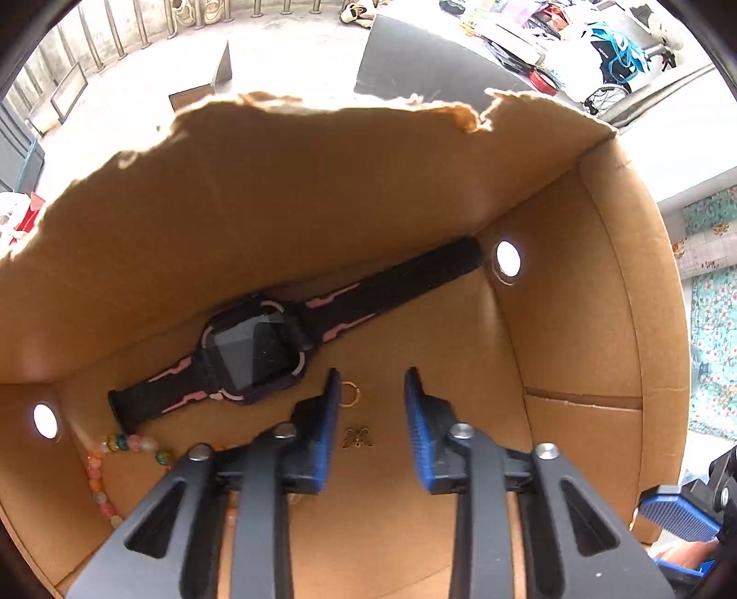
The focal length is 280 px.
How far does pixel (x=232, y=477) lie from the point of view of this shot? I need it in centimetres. approximately 6.2 centimetres
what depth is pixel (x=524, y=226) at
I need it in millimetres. approximately 118 millimetres
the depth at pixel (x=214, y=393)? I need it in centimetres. approximately 10.7 centimetres
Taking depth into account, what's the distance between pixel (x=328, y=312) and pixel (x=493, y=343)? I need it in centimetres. approximately 10.0 centimetres
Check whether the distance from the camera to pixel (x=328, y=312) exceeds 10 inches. no
